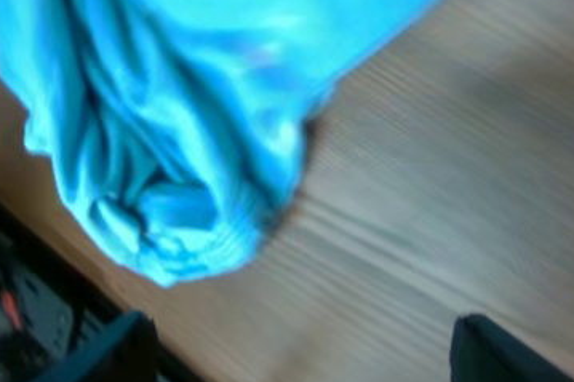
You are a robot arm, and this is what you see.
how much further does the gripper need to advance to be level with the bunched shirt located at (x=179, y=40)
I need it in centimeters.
Approx. 20.8 centimeters.
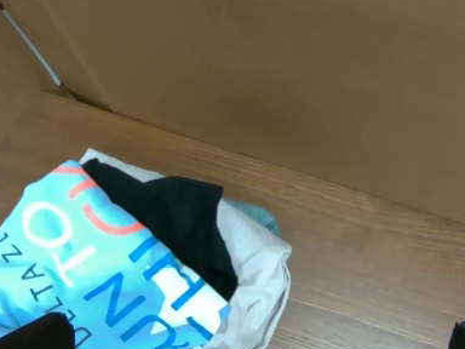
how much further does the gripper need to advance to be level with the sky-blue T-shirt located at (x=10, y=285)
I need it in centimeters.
Approx. 15.0 centimeters.
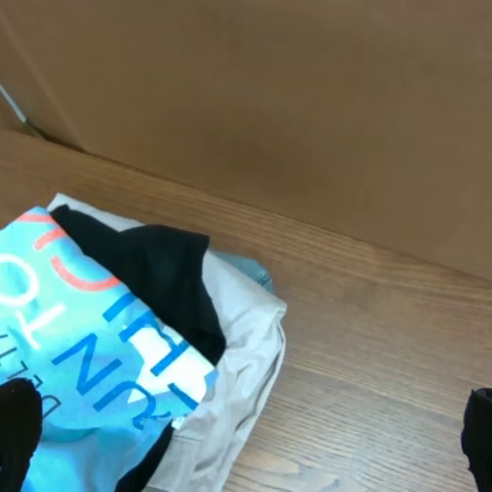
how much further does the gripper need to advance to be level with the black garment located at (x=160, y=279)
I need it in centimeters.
Approx. 26.1 centimeters.
